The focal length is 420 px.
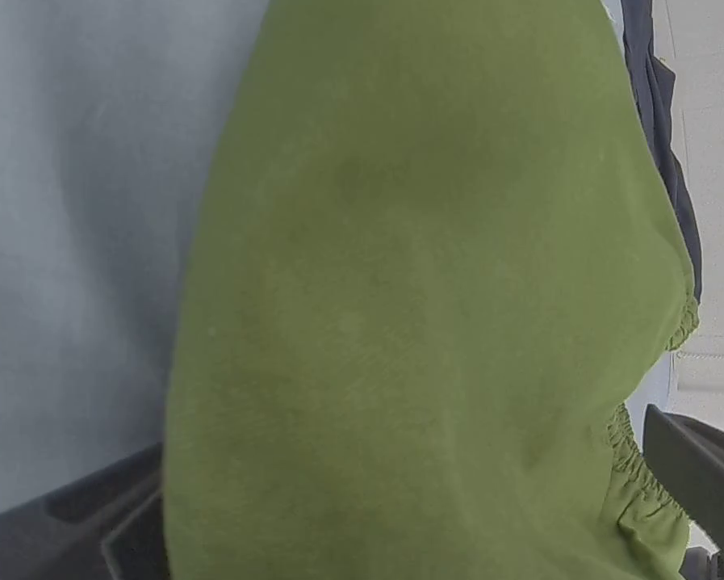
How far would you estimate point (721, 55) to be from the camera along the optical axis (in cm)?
59.8

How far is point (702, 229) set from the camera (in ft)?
2.212

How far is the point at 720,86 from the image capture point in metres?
0.610

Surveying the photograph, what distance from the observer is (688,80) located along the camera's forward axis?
0.660 m
